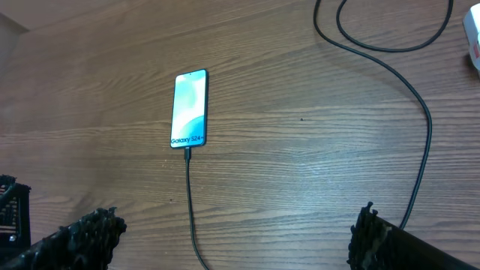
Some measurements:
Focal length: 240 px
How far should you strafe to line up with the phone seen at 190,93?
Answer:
Estimate: 0.096 meters to the left.
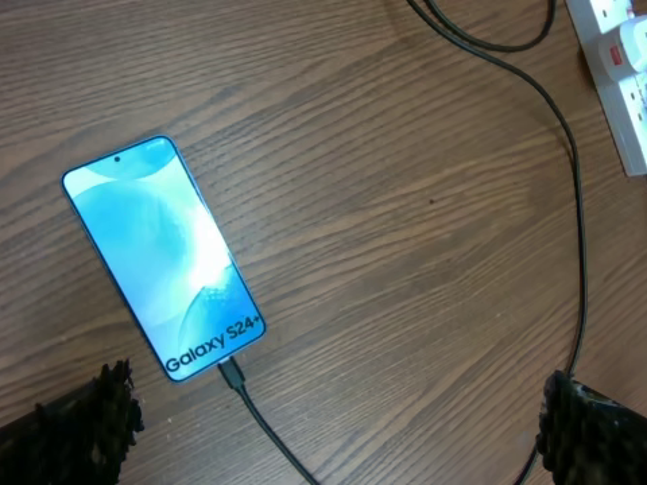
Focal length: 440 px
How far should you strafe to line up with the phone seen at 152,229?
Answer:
Estimate: 0.125 meters to the left.
